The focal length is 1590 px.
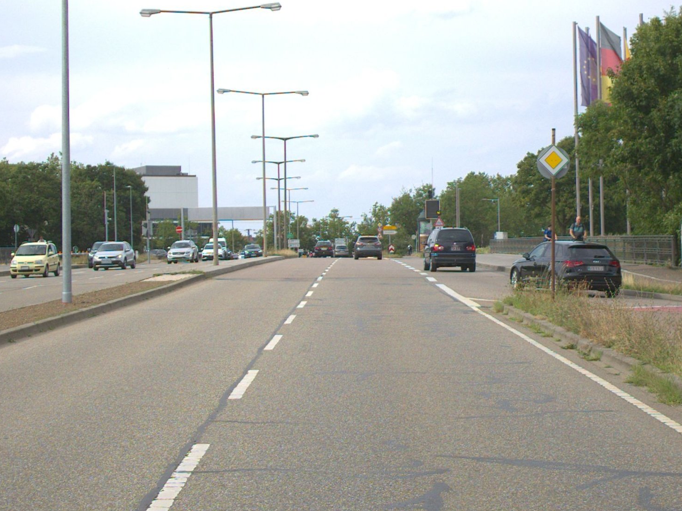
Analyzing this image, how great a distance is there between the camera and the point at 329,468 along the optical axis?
1030 cm

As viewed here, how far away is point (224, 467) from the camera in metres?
10.4

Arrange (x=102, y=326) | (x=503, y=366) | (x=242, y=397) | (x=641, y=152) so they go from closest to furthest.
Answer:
1. (x=242, y=397)
2. (x=503, y=366)
3. (x=102, y=326)
4. (x=641, y=152)

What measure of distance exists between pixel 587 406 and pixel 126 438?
14.1ft

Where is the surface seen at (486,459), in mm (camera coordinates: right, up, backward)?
(985, -1375, -10779)

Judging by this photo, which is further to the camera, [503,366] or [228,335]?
[228,335]

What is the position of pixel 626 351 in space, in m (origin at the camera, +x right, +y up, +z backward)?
(3.30, -1.11, -18.36)

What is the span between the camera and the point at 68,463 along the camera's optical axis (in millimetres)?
10527

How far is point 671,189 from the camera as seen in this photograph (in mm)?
55872

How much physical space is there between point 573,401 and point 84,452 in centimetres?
511

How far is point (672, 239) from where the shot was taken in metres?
54.3

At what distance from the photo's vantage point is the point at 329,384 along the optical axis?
15828 mm

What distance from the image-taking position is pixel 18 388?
1534 cm

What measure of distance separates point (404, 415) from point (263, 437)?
180 centimetres

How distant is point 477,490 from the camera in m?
9.43

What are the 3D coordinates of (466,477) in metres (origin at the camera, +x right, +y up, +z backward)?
(0.78, -1.37, -9.87)

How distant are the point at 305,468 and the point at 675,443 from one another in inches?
120

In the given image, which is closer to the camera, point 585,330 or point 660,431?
point 660,431

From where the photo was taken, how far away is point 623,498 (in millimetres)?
9295

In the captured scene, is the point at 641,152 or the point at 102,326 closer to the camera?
the point at 102,326

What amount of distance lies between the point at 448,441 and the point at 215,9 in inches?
2100

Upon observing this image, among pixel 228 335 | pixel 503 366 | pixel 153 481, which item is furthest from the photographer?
pixel 228 335

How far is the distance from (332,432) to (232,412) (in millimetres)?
1444
